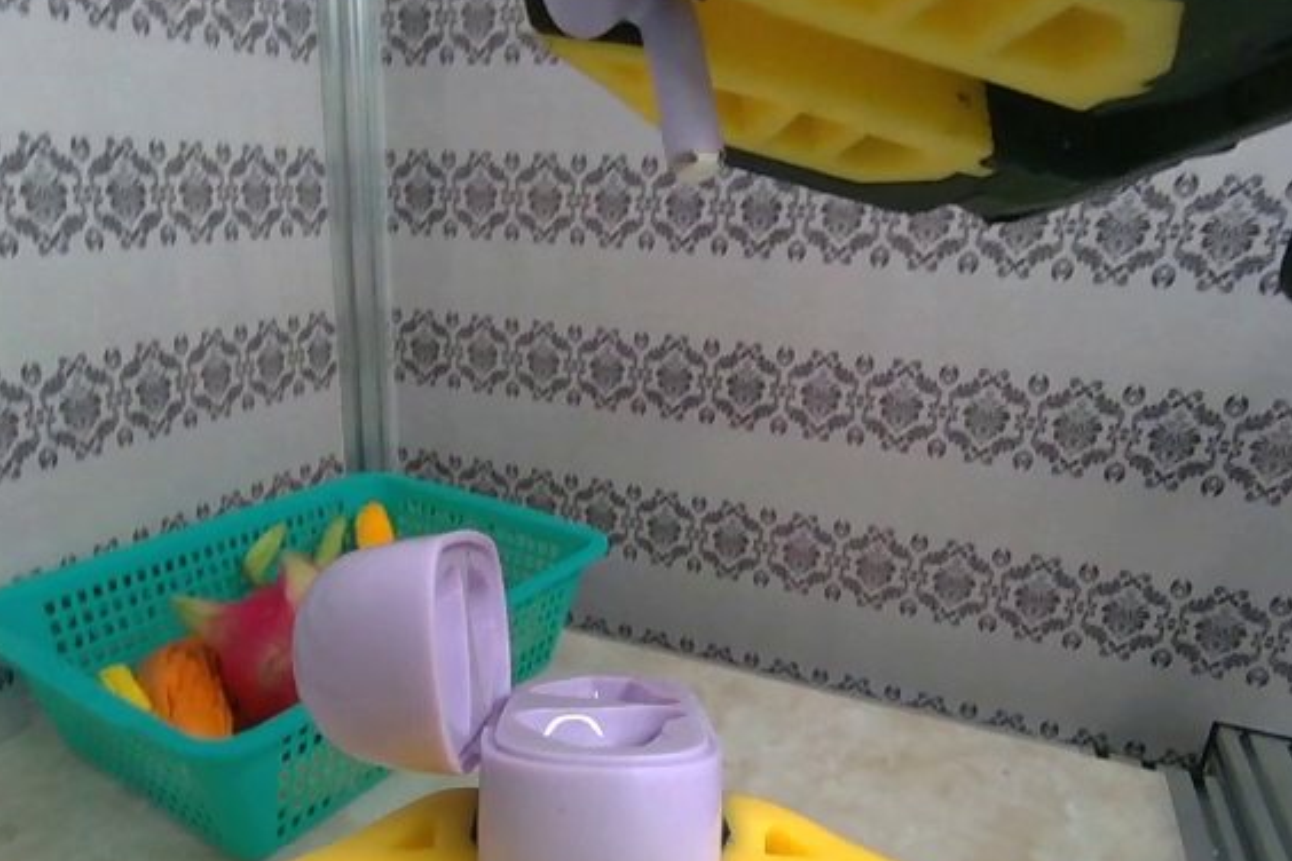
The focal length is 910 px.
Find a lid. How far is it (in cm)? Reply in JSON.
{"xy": [402, 642], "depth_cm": 7.4}
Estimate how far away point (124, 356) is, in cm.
62.2
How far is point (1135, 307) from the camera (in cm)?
58.5
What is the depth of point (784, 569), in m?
0.747
